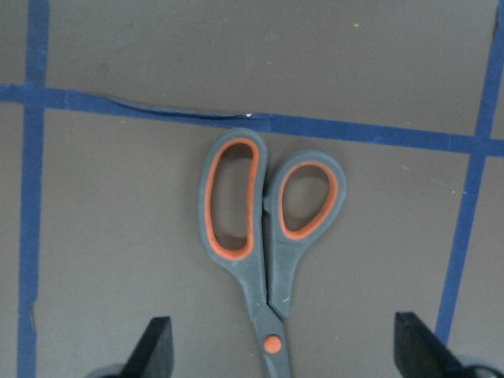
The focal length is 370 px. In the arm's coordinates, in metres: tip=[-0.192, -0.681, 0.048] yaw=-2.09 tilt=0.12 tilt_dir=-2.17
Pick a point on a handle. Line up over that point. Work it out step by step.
Handle: pixel (244, 263)
Going straight down, the gripper lands at: (267, 288)
Gap right in the picture ≈ -0.012 m
Gap up in the picture ≈ 0.015 m
Picture right, in the arm's axes = (cos(yaw), sin(yaw)) = (cos(-2.09), sin(-2.09)) = (-0.496, -0.868)
Picture up, in the arm's axes = (-sin(yaw), cos(yaw)) = (0.868, -0.496)
Move = gap right × picture right + gap up × picture up = -0.012 × (-0.496, -0.868) + 0.015 × (0.868, -0.496) = (0.019, 0.003) m
Goal = tip + move = (-0.192, -0.681) + (0.019, 0.003) = (-0.173, -0.678) m
Distance to move = √(0.019² + 0.003²) = 0.019 m
Lined up to begin with (within 0.02 m)? 0.019 < 0.02, so yes
